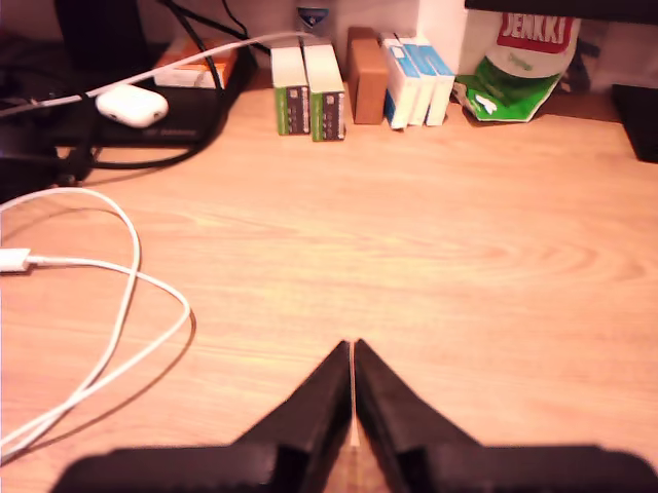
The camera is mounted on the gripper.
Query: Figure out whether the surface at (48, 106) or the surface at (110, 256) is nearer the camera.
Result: the surface at (110, 256)
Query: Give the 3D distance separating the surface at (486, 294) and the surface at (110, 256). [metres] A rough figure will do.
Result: 0.26 m
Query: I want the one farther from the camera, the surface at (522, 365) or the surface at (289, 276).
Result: the surface at (289, 276)
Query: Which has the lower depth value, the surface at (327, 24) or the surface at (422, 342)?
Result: the surface at (422, 342)
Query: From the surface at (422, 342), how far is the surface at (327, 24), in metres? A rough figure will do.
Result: 0.43 m
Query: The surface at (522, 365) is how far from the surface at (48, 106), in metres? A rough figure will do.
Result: 0.46 m
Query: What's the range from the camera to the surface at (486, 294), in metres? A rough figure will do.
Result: 0.30 m
